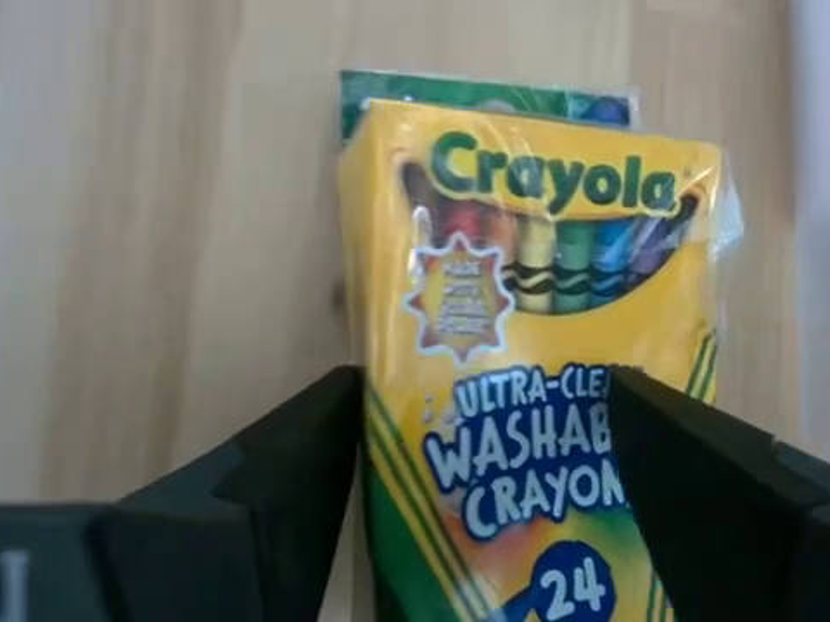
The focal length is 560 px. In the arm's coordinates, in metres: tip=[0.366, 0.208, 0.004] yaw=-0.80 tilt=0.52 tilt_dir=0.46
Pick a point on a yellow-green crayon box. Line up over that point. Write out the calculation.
Yellow-green crayon box: at (538, 346)
Spot straight below the gripper: (477, 407)
Gap right in the image: about 0.006 m
Gap up in the image: about 0.011 m
Image right, in the arm's axes = (cos(yaw), sin(yaw)) = (cos(-0.80), sin(-0.80)) = (0.697, -0.717)
Image up, in the arm's axes = (-sin(yaw), cos(yaw)) = (0.717, 0.697)
Move = gap right * image right + gap up * image up = 0.006 * (0.697, -0.717) + 0.011 * (0.717, 0.697) = (0.012, 0.003) m
New position = tip + move = (0.366, 0.208) + (0.012, 0.003) = (0.378, 0.211) m
Distance to move = sqrt(0.012^2 + 0.003^2) = 0.012 m
Already lined up (within 0.02 m)? 0.012 < 0.02, so yes
